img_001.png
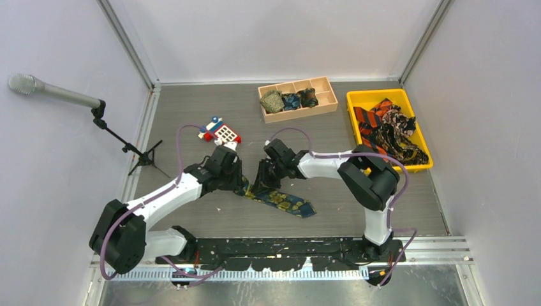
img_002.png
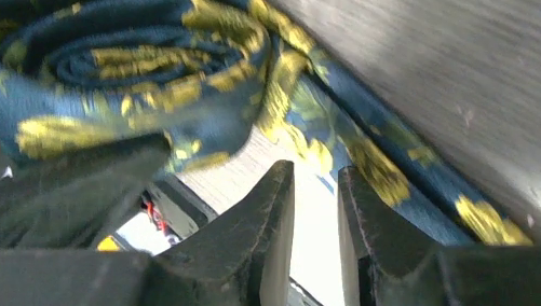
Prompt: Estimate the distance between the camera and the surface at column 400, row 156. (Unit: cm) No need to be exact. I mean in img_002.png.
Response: 13 centimetres.

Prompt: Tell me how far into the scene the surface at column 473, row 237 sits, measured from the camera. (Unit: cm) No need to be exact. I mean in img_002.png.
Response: 12 centimetres.

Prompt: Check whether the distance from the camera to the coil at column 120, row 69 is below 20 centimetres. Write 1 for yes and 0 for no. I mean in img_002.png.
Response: 1

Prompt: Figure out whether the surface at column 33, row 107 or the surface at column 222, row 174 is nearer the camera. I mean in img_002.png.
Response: The surface at column 33, row 107.

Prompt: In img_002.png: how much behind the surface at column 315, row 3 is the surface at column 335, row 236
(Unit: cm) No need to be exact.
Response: 9 centimetres.

